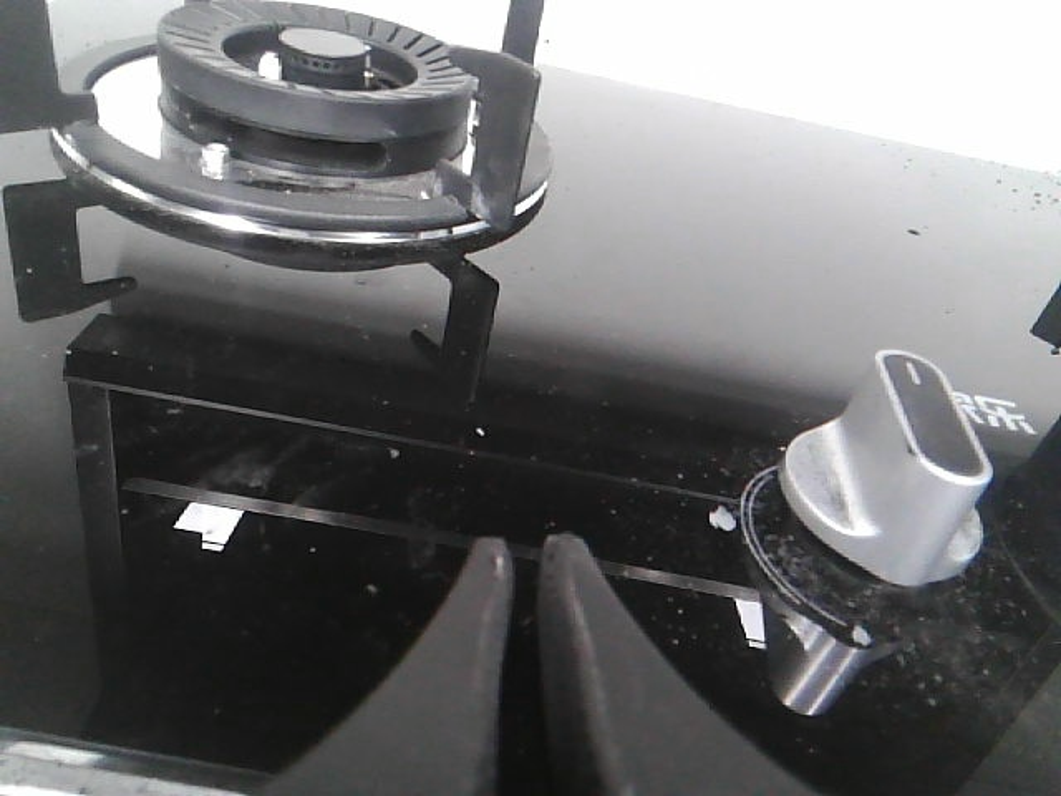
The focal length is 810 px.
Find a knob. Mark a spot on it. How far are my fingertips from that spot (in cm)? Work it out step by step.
Where the fingertips would meet: pixel (529, 596), depth ~ 11.6 cm
Knob: pixel (886, 481), depth ~ 16.1 cm
Ahead = object depth - fingertip depth = 16.1 - 11.6 = 4.5 cm
Right of the fingertips ~ 7.0 cm
Down from the fingertips ~ -1.0 cm
Total distance = sqrt(ahead**2 + right**2 + down**2) = sqrt(4.5**2 + 7.0**2 + (-1.0)**2) = 8.4 cm
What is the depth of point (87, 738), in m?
0.123
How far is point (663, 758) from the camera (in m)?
0.065
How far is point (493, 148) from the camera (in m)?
0.254
